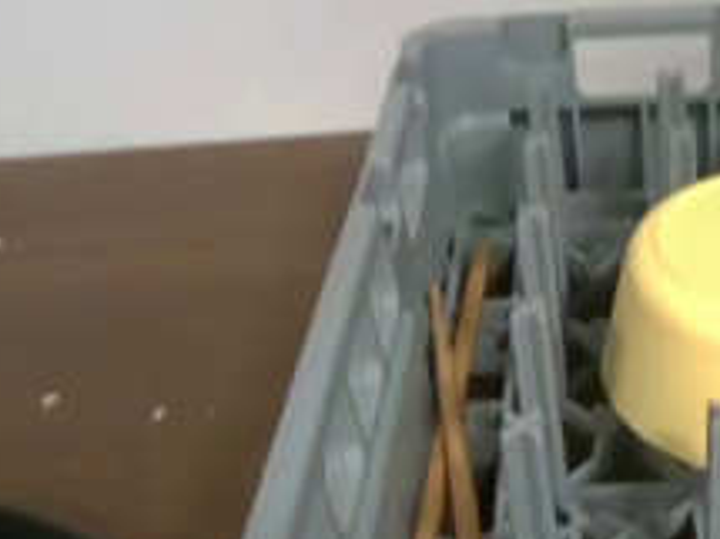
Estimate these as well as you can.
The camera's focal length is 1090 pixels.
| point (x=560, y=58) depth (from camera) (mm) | 495 |
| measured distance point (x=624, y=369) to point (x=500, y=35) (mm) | 215 |
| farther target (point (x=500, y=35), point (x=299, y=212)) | point (x=299, y=212) |
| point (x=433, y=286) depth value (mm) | 447 |
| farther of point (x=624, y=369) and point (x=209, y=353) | point (x=209, y=353) |
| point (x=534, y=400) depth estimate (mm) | 324 |
